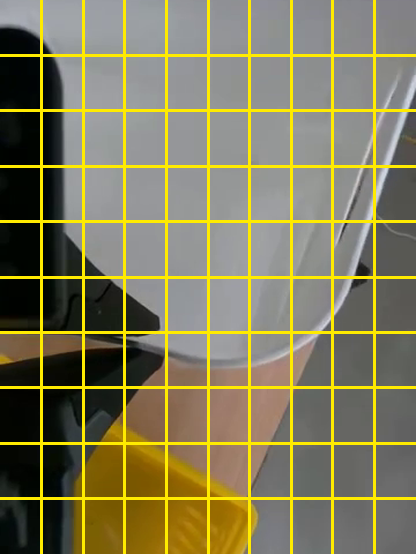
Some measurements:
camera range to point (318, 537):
1180 mm
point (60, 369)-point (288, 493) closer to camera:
Point (60, 369)
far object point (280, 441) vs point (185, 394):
Point (280, 441)
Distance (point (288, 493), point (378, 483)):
361 mm
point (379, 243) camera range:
1608 mm
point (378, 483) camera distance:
1293 mm
